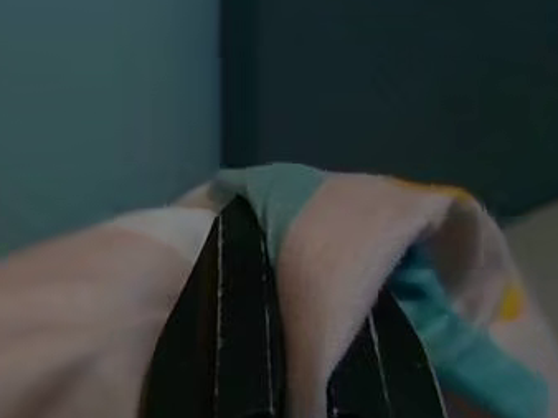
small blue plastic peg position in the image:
Can't see any small blue plastic peg.
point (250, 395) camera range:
0.069m.
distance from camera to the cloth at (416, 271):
0.092m.
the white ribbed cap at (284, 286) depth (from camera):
White ribbed cap not visible.
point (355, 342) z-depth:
0.076m.
